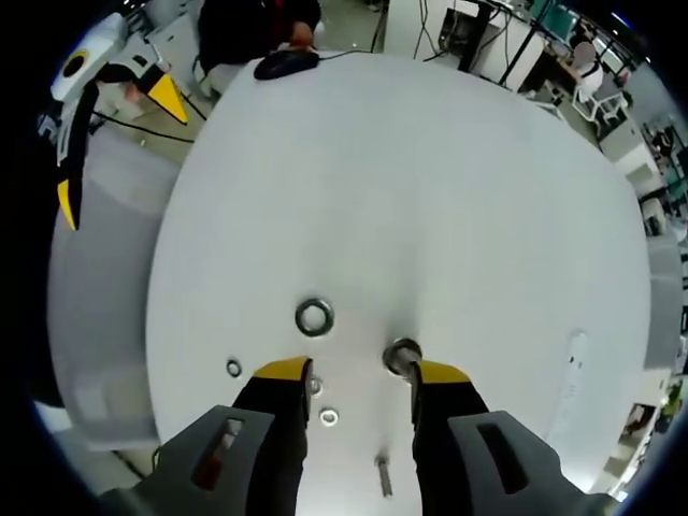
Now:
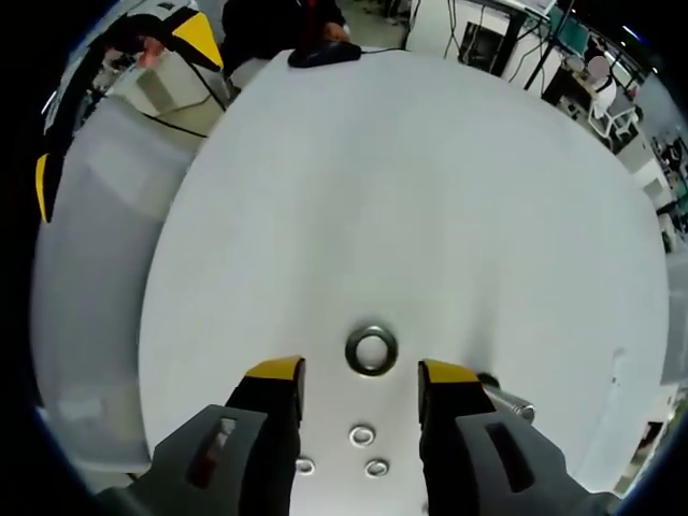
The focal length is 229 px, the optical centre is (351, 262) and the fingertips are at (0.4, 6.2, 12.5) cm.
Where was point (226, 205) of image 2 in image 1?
[213, 210]
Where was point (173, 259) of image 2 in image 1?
[173, 258]
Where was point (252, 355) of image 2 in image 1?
[248, 340]
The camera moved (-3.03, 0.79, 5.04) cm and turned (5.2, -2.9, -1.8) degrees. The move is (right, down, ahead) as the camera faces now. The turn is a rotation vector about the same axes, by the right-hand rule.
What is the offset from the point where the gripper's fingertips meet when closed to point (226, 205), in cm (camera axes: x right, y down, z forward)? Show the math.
Match in image 1: (213, 210)
Lens distortion: too large to triangulate
Depth ≈ 17.7 cm
Right of the camera ≈ -11.2 cm
Down from the camera ≈ -5.1 cm
Offset = (right, down, depth) − fingertips = (-11.2, -5.1, 17.7) − (0.4, 6.2, 12.5) = (-11.6, -11.3, 5.2) cm
Would the fingertips close on that exact spot? no
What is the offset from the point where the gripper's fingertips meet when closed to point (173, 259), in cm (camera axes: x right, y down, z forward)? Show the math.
Match in image 1: (173, 258)
Lens distortion: too large to triangulate
Depth ≈ 16.7 cm
Right of the camera ≈ -16.7 cm
Down from the camera ≈ -0.3 cm
Offset = (right, down, depth) − fingertips = (-16.7, -0.3, 16.7) − (0.4, 6.2, 12.5) = (-17.1, -6.5, 4.2) cm
Would the fingertips close on that exact spot? no
